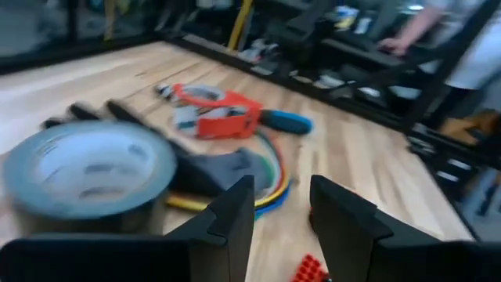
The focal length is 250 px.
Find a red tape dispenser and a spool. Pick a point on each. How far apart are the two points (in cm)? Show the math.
Red tape dispenser: pixel (216, 113), depth ≈ 35.9 cm
Spool: pixel (89, 171), depth ≈ 22.7 cm
Gap across the image ≈ 11.7 cm
Depth gap = 35.9 - 22.7 = 13.2 cm
Distance = √(gap across the image² + depth gap²) = √(11.7² + 13.2²) = 17.6 cm
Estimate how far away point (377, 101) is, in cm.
76.5
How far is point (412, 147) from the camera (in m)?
0.61
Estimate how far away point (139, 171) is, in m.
0.23
